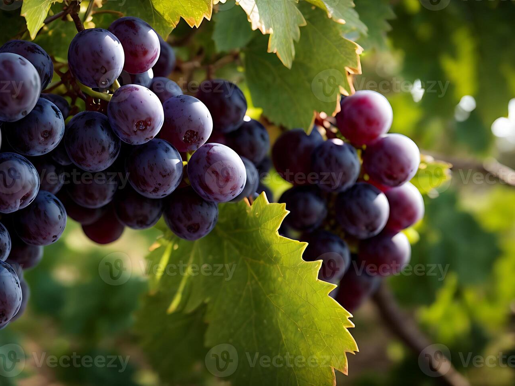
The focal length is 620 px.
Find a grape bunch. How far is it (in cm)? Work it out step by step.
Location: (351, 195)
Edges: (349, 96), (355, 306)
Apparent size = sqrt((355 - 349)^2 + (306 - 96)^2) = 210 px
Physical size: about 8.0 cm
Distance from the camera = focal length * physical size / apparent size = 620 * 8.0 / 210 = 23.6 cm
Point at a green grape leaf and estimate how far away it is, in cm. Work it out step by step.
Location: (305, 73)
Edges: (260, 107), (348, 40)
Apparent size = sqrt((348 - 260)^2 + (107 - 40)^2) = 111 px
Physical size: about 4.2 cm
Distance from the camera = focal length * physical size / apparent size = 620 * 4.2 / 111 = 23.5 cm
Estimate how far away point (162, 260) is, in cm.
24.3
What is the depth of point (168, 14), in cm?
19.9
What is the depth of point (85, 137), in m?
0.181
